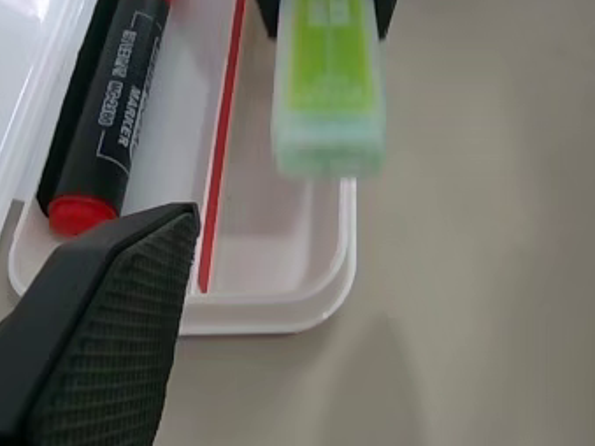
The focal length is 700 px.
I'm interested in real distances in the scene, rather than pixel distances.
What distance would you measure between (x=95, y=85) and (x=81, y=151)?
0.085 feet

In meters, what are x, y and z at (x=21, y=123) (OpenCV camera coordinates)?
(-0.077, -0.028, 0.204)

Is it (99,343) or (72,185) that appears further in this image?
(72,185)

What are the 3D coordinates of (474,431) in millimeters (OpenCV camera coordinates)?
(41, 48, 160)

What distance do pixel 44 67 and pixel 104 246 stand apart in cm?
15.3

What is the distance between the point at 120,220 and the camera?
0.308ft

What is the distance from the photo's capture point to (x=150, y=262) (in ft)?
0.28

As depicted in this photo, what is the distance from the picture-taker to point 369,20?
0.15 meters

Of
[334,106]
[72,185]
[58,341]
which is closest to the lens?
[58,341]

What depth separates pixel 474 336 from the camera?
0.17 meters

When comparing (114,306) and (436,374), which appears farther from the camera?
(436,374)

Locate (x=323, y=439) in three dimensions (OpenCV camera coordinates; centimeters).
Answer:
(0.6, 5.0, 16.3)

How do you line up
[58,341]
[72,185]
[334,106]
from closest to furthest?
[58,341] < [334,106] < [72,185]

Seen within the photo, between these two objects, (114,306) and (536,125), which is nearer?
(114,306)

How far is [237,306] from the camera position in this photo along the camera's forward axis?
0.18m

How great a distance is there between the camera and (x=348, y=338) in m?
0.17

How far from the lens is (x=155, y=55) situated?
0.749 feet

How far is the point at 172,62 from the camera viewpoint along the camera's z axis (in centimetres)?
24.0

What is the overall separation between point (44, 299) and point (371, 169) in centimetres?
8.2

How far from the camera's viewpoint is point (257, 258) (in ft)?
0.63

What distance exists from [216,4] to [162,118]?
55 mm

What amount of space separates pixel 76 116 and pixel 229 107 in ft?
0.15
